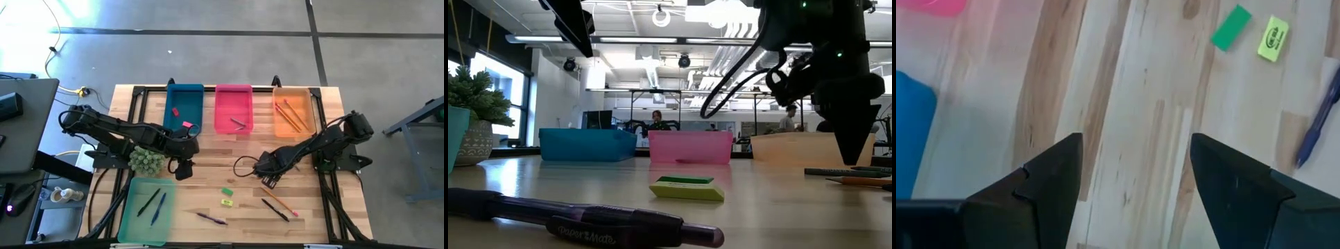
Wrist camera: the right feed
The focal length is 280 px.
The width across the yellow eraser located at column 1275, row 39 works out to 2.4 cm.
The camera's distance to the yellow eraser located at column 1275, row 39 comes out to 29.4 cm.
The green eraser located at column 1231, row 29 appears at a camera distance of 29.4 cm.
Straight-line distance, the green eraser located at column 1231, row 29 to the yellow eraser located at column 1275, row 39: 4.9 cm.
